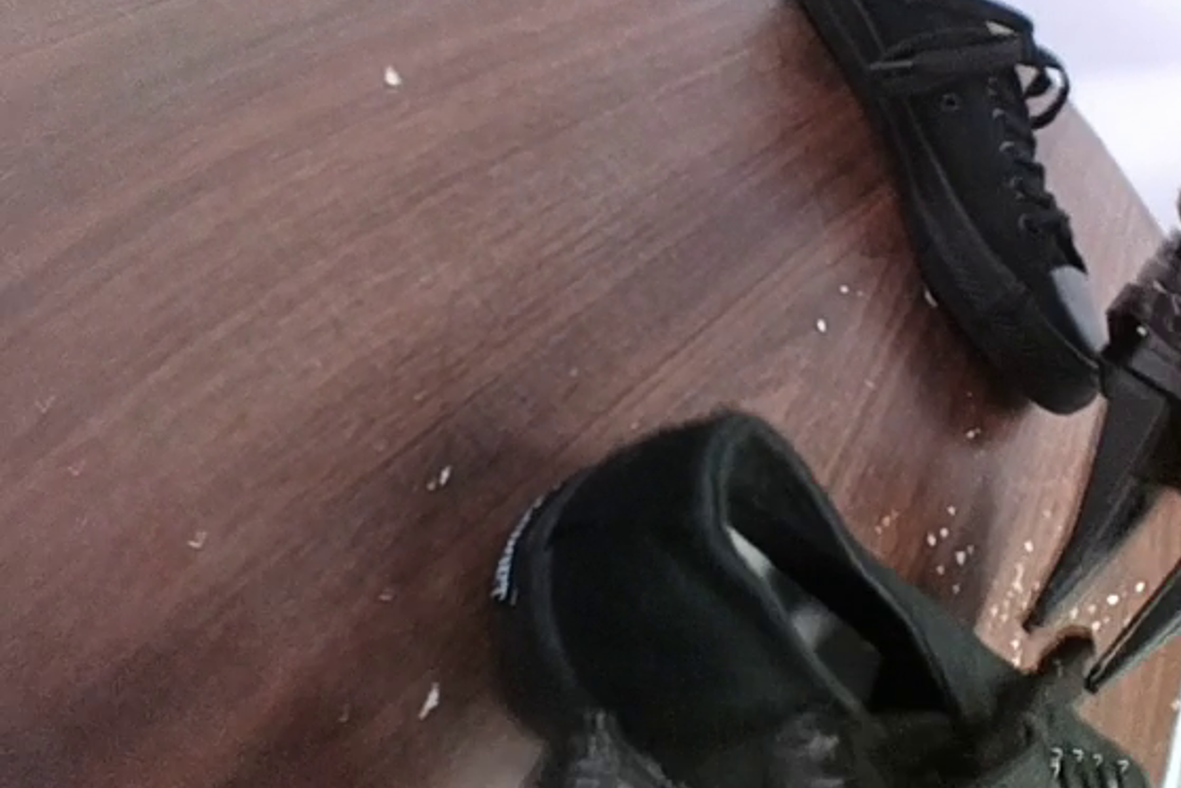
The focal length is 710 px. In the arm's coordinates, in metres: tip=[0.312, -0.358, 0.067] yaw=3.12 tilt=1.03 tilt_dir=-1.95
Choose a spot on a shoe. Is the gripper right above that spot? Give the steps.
Shoe: pixel (932, 53)
Going straight down, the gripper lands at: (659, 737)
Gap right in the image ≈ 0.103 m
Gap up in the image ≈ 0.231 m
Image right, in the arm's axes = (cos(yaw), sin(yaw)) = (cos(3.12), sin(3.12)) = (-1.000, 0.022)
Image up, in the arm's axes = (-sin(yaw), cos(yaw)) = (-0.022, -1.000)
Move = gap right × image right + gap up × image up = 0.103 × (-1.000, 0.022) + 0.231 × (-0.022, -1.000) = (-0.108, -0.229) m
Goal = tip + move = (0.312, -0.358) + (-0.108, -0.229) = (0.204, -0.587) m
Length of the move = √((-0.108)² + (-0.229)²) = 0.253 m
Lined up (within 0.02 m)? 0.253 ≥ 0.02, so no
